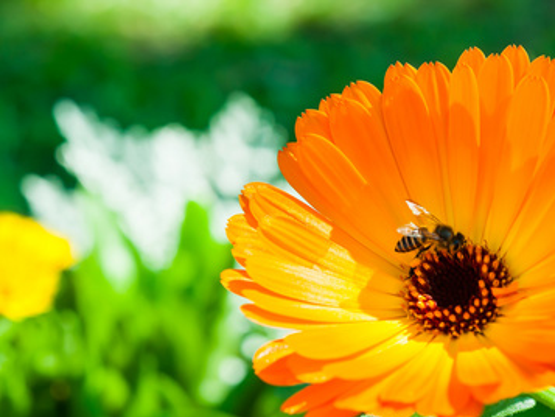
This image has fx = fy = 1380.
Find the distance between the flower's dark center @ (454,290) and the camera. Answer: About 9.3in
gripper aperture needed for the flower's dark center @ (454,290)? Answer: About 0.7in
